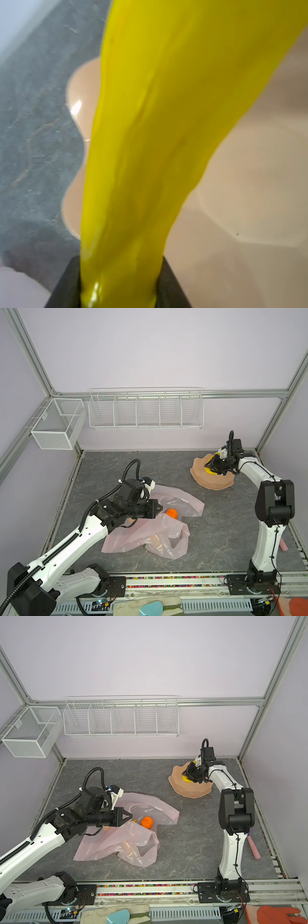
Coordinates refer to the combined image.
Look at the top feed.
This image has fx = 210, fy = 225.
Is the peach bowl at pixel (301, 195) more than 300 mm from where the picture was taken? No.
Give me the range from the camera to pixel (289, 301). Use mm. Digits only. 147
Camera-to-pixel (39, 303) range? Use mm. Digits only. 243
what depth is pixel (305, 146) at
Use mm. Digits only. 139
If you stretched a string from pixel (286, 201) straight to the peach bowl at pixel (301, 195), how long would it be? Use mm. Digits only. 8
How much distance separates the camera from pixel (49, 236)? Use mm. Digits only. 300
